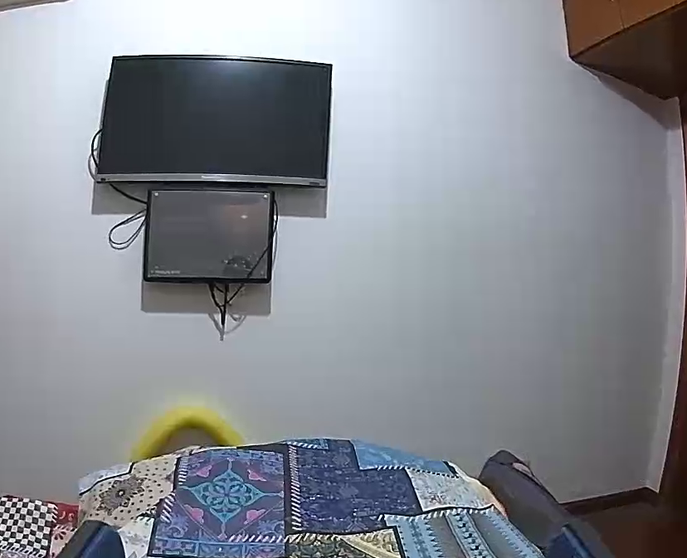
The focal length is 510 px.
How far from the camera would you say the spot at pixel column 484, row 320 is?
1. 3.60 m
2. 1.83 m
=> 2
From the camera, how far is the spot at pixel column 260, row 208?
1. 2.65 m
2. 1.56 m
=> 2
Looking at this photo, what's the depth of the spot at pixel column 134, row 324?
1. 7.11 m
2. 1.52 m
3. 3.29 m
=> 2
